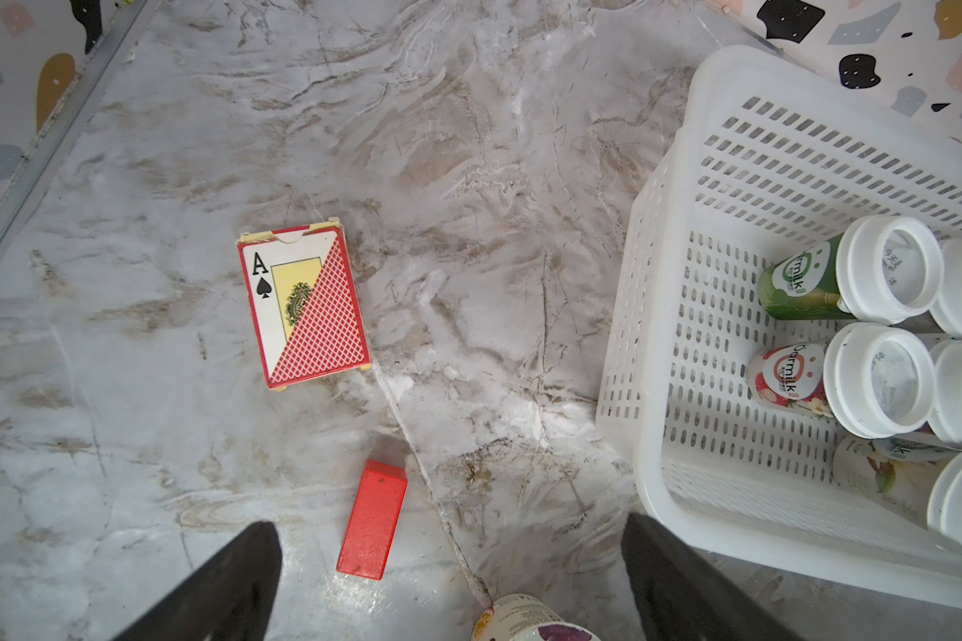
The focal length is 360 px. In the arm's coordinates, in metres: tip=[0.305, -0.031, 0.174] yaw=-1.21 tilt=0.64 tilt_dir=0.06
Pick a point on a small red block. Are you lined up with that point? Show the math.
Small red block: at (385, 482)
Going straight down, the gripper lands at: (404, 443)
Gap right in the image ≈ -0.014 m
Gap up in the image ≈ -0.017 m
Image right, in the arm's axes = (cos(yaw), sin(yaw)) = (cos(-1.21), sin(-1.21)) = (0.353, -0.936)
Image up, in the arm's axes = (-sin(yaw), cos(yaw)) = (0.936, 0.353)
Move = gap right * image right + gap up * image up = -0.014 * (0.353, -0.936) + (-0.017) * (0.936, 0.353) = (-0.021, 0.007) m
Target = tip + move = (0.305, -0.031) + (-0.021, 0.007) = (0.284, -0.024) m
Distance to move = sqrt((-0.021)^2 + 0.007^2) = 0.022 m
Lined up (within 0.02 m)? 0.022 >= 0.02, so no
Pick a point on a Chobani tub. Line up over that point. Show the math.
Chobani tub: at (517, 619)
Going straight down, the gripper lands at: (404, 443)
Gap right in the image ≈ 0.067 m
Gap up in the image ≈ -0.096 m
Image right, in the arm's axes = (cos(yaw), sin(yaw)) = (cos(-1.21), sin(-1.21)) = (0.353, -0.936)
Image up, in the arm's axes = (-sin(yaw), cos(yaw)) = (0.936, 0.353)
Move = gap right * image right + gap up * image up = 0.067 * (0.353, -0.936) + (-0.096) * (0.936, 0.353) = (-0.066, -0.097) m
Target = tip + move = (0.305, -0.031) + (-0.066, -0.097) = (0.239, -0.128) m
Distance to move = sqrt((-0.066)^2 + (-0.097)^2) = 0.117 m
Lined up already (within 0.02 m)? 0.117 >= 0.02, so no
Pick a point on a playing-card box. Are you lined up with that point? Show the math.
Playing-card box: at (306, 314)
Going straight down, the gripper lands at: (404, 443)
Gap right in the image ≈ -0.065 m
Gap up in the image ≈ 0.079 m
Image right, in the arm's axes = (cos(yaw), sin(yaw)) = (cos(-1.21), sin(-1.21)) = (0.353, -0.936)
Image up, in the arm's axes = (-sin(yaw), cos(yaw)) = (0.936, 0.353)
Move = gap right * image right + gap up * image up = -0.065 * (0.353, -0.936) + 0.079 * (0.936, 0.353) = (0.051, 0.089) m
Target = tip + move = (0.305, -0.031) + (0.051, 0.089) = (0.356, 0.058) m
Distance to move = sqrt(0.051^2 + 0.089^2) = 0.103 m
Lined up (within 0.02 m)? 0.103 >= 0.02, so no
